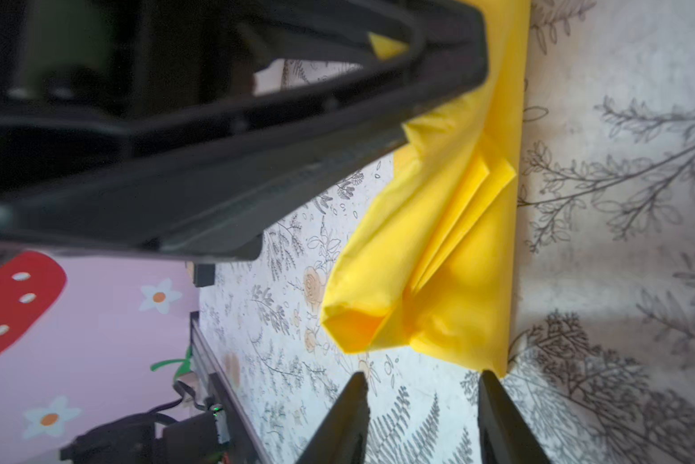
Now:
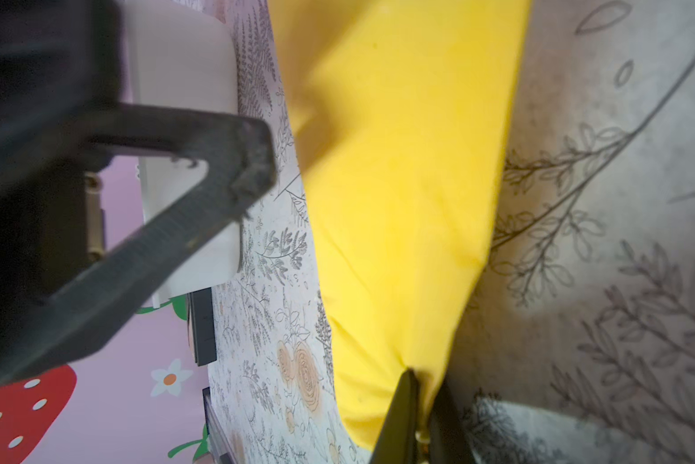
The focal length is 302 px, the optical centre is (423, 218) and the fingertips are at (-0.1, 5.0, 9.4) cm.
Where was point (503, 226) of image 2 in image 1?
[615, 169]
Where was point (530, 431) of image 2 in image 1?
[604, 343]
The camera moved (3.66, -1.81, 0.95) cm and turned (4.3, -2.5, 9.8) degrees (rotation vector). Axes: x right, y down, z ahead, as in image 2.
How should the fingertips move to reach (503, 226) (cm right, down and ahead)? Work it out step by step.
Match in image 1: (615, 169)
Lens distortion: small
Without the rotation = (615, 169) rotated by (-4.3, 2.5, -9.8) degrees = (622, 157)
Parallax in x = 622 - 503 = 119 px
Pixels from centre = 622 - 423 = 199 px
Depth = (focal length · move right - pixels from centre · move ahead) / parallax = (302 · 3.66 - 199 · 0.95) / 119 = (1105.32 - 189.05) / 119 = 916.27 / 119 = 7.7 cm
Right of the camera = (x - centre x) · depth / focal length = (503 - 423) · 7.7 / 302 = 2.0 cm
Down from the camera = (y - centre y) · depth / focal length = (226 - 218) · 7.7 / 302 = 0.2 cm
Offset = (right, down, depth) - fingertips = (2.0, 0.2, 7.7) - (-0.1, 5.0, 9.4) = (2.1, -4.8, -1.7) cm
Between the fingers? no
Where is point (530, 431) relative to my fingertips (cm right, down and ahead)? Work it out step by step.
Match in image 1: (604, 343)
Lens distortion: small
Without the rotation = (604, 343) rotated by (-4.3, 2.5, -9.8) degrees = (651, 338)
Parallax in x = 651 - 530 = 121 px
Pixels from centre = 651 - 423 = 228 px
Depth = (focal length · move right - pixels from centre · move ahead) / parallax = (302 · 3.66 - 228 · 0.95) / 121 = (1105.32 - 216.6) / 121 = 888.72 / 121 = 7.3 cm
Right of the camera ≈ 2.6 cm
Down from the camera ≈ 4.8 cm
Offset = (right, down, depth) - fingertips = (2.6, 4.8, 7.3) - (-0.1, 5.0, 9.4) = (2.7, -0.2, -2.1) cm
Between the fingers? maybe
